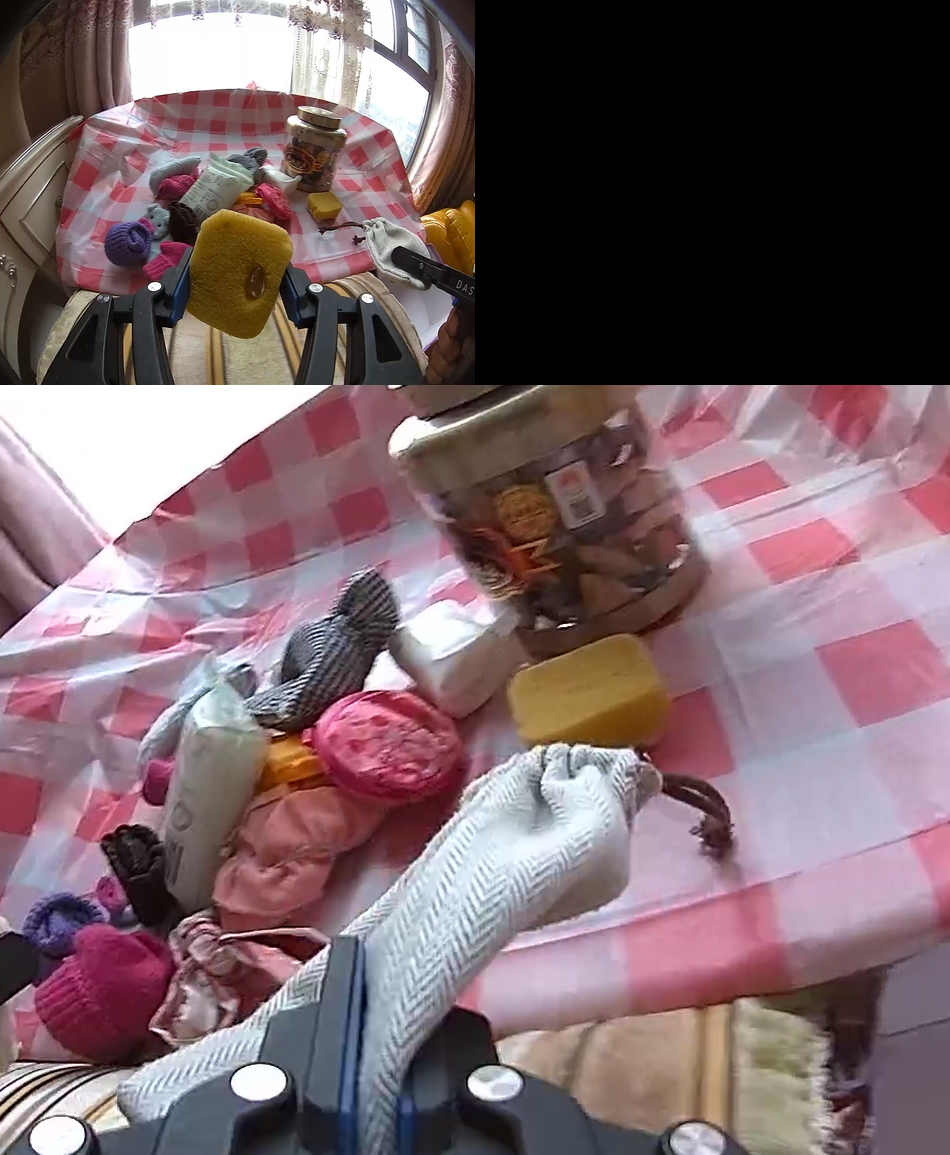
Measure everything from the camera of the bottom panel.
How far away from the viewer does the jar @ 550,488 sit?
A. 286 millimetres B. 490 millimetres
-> A. 286 millimetres
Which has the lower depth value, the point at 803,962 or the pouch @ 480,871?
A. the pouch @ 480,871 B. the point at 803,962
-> A. the pouch @ 480,871
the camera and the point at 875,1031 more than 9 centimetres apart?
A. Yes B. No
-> A. Yes
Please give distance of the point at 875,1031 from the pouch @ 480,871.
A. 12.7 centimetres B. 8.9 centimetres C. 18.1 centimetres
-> C. 18.1 centimetres
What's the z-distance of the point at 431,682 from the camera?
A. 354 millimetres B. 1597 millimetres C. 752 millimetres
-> A. 354 millimetres
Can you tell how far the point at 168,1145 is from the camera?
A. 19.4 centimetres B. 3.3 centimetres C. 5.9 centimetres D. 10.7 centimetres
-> C. 5.9 centimetres
